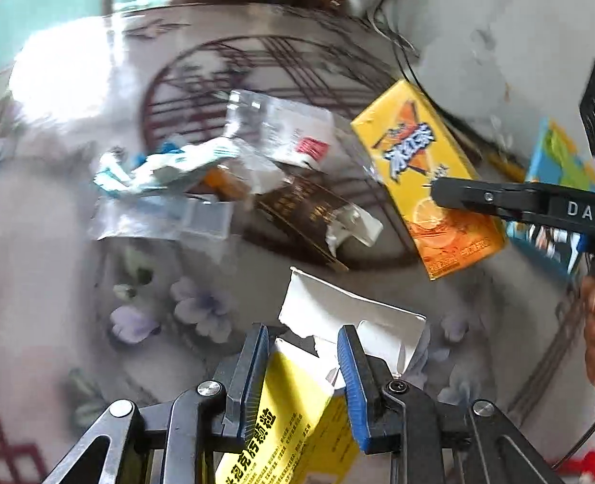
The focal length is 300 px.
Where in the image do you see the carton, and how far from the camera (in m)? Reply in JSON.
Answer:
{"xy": [426, 178], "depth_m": 0.175}

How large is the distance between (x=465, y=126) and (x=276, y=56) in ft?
1.09

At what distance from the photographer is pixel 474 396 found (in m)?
0.21

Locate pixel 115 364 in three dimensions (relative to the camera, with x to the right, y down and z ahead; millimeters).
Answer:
(-121, 79, 156)

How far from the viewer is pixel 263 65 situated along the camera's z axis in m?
0.36

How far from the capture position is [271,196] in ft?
0.72

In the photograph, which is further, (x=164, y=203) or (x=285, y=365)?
(x=164, y=203)

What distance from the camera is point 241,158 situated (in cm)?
20.3

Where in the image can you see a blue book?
[551, 168]

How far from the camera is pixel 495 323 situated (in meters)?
0.26

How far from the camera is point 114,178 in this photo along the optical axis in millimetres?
146

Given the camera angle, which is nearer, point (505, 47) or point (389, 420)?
point (389, 420)

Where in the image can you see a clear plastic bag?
[277, 125]

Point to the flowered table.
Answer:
[42, 274]

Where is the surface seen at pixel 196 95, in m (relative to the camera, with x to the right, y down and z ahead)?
(-0.115, -0.167, 0.293)

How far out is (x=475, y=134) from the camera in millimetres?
418

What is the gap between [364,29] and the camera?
578 mm

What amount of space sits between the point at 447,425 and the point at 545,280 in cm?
43.1

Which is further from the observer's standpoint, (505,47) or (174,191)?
(505,47)

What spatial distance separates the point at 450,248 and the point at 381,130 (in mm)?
93

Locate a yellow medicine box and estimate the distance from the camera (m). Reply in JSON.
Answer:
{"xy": [277, 442], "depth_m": 0.091}

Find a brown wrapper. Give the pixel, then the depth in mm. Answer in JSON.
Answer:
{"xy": [306, 211], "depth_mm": 218}

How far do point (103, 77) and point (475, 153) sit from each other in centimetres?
54.4
